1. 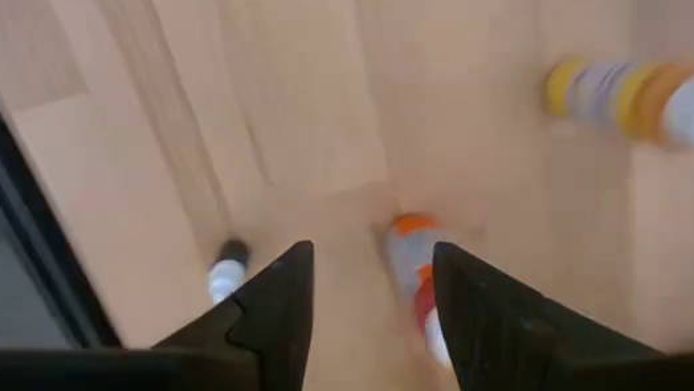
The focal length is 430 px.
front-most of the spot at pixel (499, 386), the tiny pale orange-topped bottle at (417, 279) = the spot at pixel (499, 386)
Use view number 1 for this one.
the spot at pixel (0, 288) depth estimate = 0.25 metres
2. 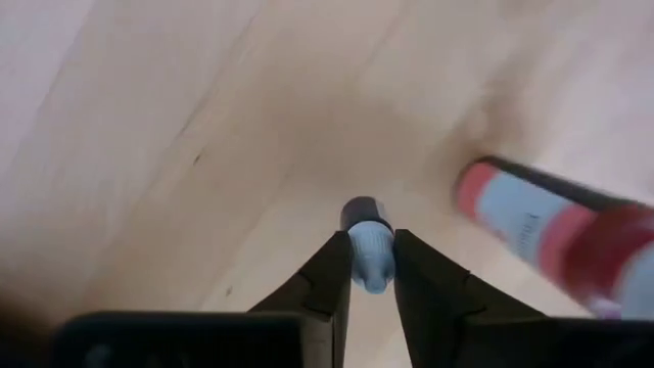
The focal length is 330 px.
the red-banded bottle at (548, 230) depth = 0.11 metres
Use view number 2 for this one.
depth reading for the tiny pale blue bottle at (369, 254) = 0.10 metres
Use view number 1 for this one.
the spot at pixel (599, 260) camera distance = 0.28 metres
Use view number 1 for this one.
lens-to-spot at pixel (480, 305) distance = 0.08 metres
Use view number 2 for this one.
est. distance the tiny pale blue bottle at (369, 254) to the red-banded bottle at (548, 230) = 0.06 metres
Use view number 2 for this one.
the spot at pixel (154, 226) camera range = 0.15 metres
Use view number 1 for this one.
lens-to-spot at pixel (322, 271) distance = 0.26 metres
